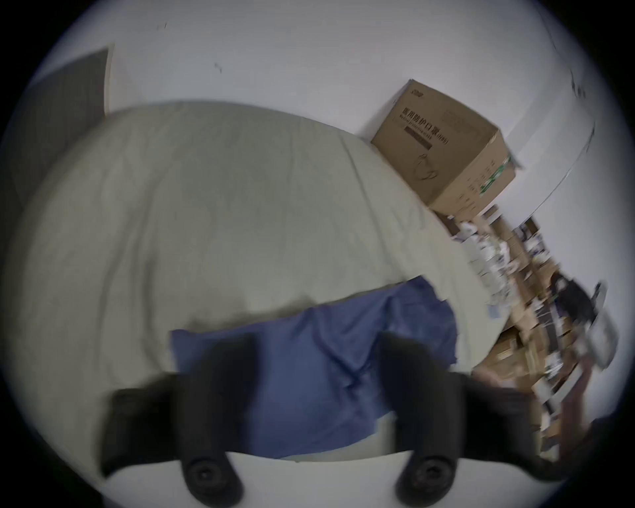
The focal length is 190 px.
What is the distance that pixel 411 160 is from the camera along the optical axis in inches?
30.11

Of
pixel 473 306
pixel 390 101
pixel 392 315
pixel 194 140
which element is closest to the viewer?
pixel 392 315

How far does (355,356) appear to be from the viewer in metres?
0.224

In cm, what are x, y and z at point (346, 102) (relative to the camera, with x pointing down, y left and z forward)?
(-79.4, -15.1, 76.4)

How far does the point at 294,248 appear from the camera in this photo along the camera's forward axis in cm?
29.9

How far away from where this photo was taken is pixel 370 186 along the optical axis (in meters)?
0.557

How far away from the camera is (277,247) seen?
0.288 m

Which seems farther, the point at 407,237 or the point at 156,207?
the point at 407,237

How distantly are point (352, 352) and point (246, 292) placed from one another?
16.0 centimetres

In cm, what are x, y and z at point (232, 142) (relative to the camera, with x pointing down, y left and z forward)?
(-30.0, 22.7, 40.9)

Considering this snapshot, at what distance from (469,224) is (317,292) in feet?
3.677

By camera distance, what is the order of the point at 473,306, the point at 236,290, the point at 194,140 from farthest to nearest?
1. the point at 473,306
2. the point at 194,140
3. the point at 236,290

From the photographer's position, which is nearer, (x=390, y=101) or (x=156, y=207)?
(x=156, y=207)

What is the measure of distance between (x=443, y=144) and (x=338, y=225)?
0.689 meters

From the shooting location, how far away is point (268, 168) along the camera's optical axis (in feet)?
1.297

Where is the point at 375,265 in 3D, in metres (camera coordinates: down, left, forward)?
(0.020, -0.113, 0.354)

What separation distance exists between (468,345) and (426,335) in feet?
0.661

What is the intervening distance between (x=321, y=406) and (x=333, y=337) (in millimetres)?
91

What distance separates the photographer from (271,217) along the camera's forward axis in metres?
0.315

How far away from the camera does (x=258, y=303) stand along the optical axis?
228 mm

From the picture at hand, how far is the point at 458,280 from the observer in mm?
481

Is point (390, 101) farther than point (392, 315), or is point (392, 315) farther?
point (390, 101)

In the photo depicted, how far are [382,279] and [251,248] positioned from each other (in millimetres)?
237
